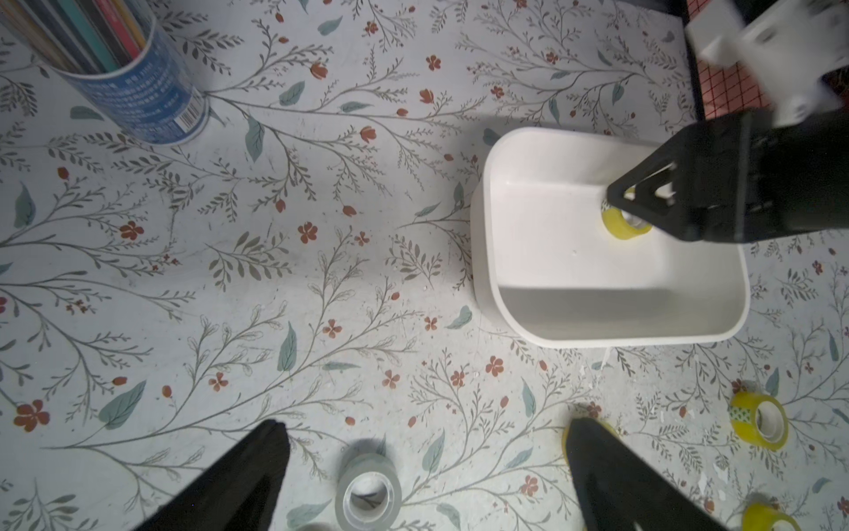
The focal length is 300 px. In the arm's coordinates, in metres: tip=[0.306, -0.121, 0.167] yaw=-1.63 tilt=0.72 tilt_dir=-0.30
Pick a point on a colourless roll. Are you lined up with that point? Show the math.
Colourless roll: pixel (368, 493)
Where the gripper would land if lowered vertically: (385, 375)
Offset right in the image ≈ -0.011 m
Offset up in the image ≈ -0.082 m
Image right, in the arm's axes = (cos(yaw), sin(yaw)) = (cos(-1.63), sin(-1.63)) = (-0.059, -0.998)
Image up, in the arm's axes = (-sin(yaw), cos(yaw)) = (0.998, -0.059)
Move = offset right × image right + offset up × image up = -0.011 × (-0.059, -0.998) + (-0.082) × (0.998, -0.059) = (-0.081, 0.016) m
New position = tip + move = (0.306, -0.121) + (-0.081, 0.016) = (0.225, -0.105) m
Length of the move = √((-0.081)² + 0.016²) = 0.083 m
Lined up (within 0.02 m)? 0.083 ≥ 0.02, so no
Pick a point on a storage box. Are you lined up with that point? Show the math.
Storage box: pixel (598, 342)
Where the gripper would land if lowered vertically: (385, 375)
Offset right in the image ≈ 0.150 m
Offset up in the image ≈ 0.025 m
Image right, in the arm's axes = (cos(yaw), sin(yaw)) = (cos(-1.63), sin(-1.63)) = (-0.059, -0.998)
Image up, in the arm's axes = (-sin(yaw), cos(yaw)) = (0.998, -0.059)
Move = offset right × image right + offset up × image up = 0.150 × (-0.059, -0.998) + 0.025 × (0.998, -0.059) = (0.016, -0.151) m
New position = tip + move = (0.306, -0.121) + (0.016, -0.151) = (0.322, -0.272) m
Length of the move = √(0.016² + (-0.151)²) = 0.152 m
Lined up (within 0.02 m)? 0.152 ≥ 0.02, so no
